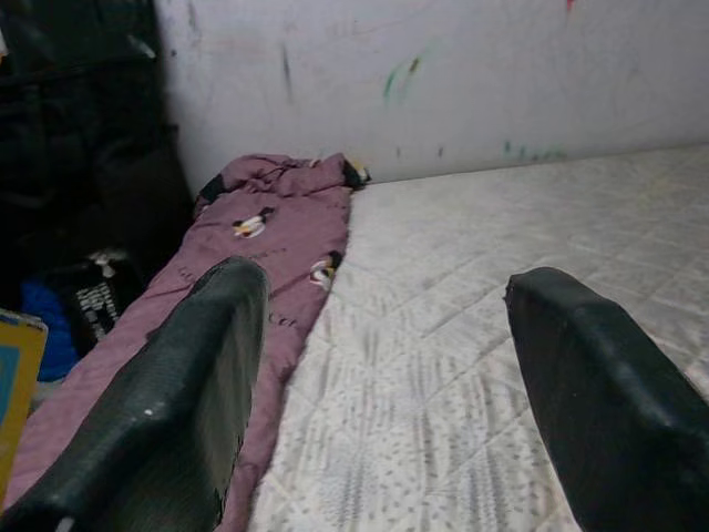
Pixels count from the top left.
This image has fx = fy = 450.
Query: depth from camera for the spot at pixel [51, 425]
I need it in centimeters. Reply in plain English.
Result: The spot at pixel [51, 425] sits about 66.4cm away.
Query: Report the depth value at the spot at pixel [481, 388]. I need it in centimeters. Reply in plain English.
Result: 59.1cm.
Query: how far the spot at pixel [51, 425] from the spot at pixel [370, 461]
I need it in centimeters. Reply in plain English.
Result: Somewhere around 48.0cm.
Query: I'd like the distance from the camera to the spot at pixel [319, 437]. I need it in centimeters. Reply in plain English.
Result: About 56.9cm from the camera.
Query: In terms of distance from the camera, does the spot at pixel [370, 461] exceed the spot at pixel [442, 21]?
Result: No
